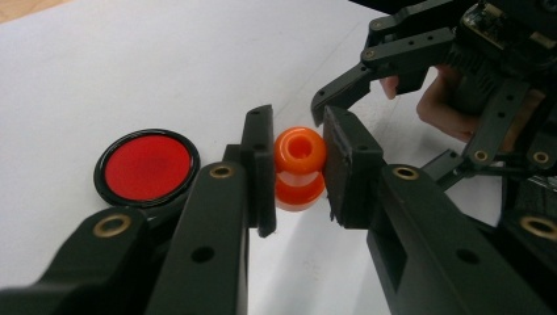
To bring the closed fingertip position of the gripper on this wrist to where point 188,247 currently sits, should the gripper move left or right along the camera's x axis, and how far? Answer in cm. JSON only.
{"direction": "left", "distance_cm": 2.2}

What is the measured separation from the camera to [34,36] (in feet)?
0.932

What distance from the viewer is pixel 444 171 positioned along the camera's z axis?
12.9 cm

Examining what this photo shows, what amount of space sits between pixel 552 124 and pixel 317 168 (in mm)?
111

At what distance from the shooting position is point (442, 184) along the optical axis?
133mm

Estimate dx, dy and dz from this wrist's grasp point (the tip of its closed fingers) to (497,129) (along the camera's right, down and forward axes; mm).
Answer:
(96, -8, 22)

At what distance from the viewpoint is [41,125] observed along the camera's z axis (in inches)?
8.61

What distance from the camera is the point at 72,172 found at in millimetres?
198

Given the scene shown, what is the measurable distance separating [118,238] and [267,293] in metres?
0.129

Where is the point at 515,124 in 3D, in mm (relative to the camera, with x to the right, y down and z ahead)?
(120, -17, 143)

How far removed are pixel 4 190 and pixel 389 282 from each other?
233 mm

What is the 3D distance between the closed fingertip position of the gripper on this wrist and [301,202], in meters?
0.024

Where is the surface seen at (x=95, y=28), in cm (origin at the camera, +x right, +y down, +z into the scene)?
(-19.9, -14.1, 30.7)

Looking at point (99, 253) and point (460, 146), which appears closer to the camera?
point (99, 253)

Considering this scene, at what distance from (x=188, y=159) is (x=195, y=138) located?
34 millimetres

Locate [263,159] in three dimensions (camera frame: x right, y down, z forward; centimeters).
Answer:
(-0.4, 0.1, 8.4)

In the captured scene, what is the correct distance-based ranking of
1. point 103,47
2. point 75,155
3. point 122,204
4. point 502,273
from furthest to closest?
point 103,47 > point 75,155 > point 122,204 > point 502,273

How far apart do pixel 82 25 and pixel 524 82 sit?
38.8 centimetres

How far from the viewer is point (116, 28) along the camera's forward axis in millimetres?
312

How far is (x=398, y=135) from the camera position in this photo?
0.876 feet

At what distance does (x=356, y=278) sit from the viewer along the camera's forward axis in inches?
7.04

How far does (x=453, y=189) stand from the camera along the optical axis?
237mm

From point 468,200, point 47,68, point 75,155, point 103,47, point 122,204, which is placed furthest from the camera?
point 103,47

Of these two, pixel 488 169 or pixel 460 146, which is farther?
pixel 460 146

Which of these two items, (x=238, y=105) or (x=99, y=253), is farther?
(x=238, y=105)

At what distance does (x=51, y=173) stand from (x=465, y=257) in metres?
0.238

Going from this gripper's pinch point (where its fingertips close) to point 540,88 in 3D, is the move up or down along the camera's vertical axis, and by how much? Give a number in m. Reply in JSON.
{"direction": "up", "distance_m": 0.029}
